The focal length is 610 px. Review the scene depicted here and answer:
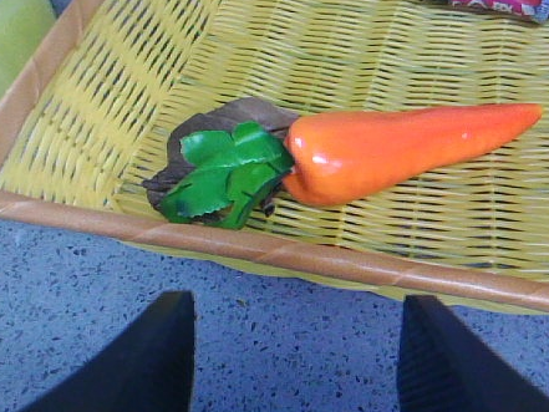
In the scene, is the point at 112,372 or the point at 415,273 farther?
the point at 415,273

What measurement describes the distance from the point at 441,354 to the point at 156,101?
270 millimetres

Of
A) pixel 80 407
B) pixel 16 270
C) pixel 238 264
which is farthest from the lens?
pixel 16 270

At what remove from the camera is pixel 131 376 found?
8.2cm

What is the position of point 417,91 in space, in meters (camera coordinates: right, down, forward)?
(0.080, -0.064, 0.339)

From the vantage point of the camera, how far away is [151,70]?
0.329 metres

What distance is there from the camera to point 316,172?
26.1 centimetres

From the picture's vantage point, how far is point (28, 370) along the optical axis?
27.0cm

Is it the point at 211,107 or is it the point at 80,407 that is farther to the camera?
the point at 211,107

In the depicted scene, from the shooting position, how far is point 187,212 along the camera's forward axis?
25.3 centimetres

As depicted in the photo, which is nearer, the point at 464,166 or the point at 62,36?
the point at 62,36

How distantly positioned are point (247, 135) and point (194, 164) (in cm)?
2.7

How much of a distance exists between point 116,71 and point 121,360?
241 mm

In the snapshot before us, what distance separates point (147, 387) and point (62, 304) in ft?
0.719

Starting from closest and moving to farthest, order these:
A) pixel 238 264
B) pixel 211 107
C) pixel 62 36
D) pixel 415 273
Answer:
1. pixel 415 273
2. pixel 238 264
3. pixel 62 36
4. pixel 211 107

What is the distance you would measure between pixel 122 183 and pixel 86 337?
74mm

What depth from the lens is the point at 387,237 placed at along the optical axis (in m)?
0.277

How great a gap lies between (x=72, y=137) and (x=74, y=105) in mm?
15

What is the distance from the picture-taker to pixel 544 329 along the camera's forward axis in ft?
0.874

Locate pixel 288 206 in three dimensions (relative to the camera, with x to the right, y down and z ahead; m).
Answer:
(0.006, 0.000, 0.289)

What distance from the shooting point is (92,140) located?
0.289m

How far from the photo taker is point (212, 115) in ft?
0.971

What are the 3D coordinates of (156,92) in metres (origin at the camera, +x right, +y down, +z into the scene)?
(-0.064, -0.061, 0.333)
